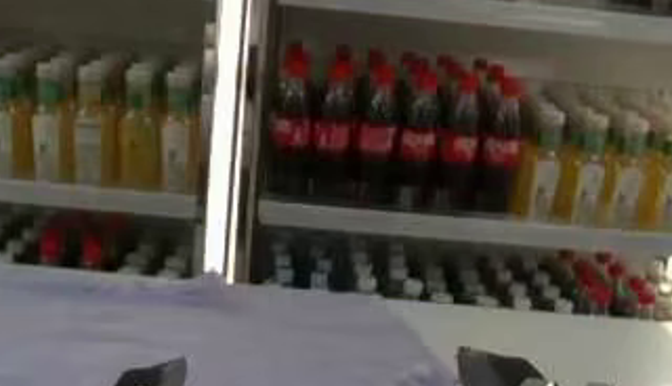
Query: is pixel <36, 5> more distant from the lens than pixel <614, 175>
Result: yep
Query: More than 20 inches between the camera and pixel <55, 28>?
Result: yep
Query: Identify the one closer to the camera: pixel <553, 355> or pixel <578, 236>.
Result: pixel <553, 355>
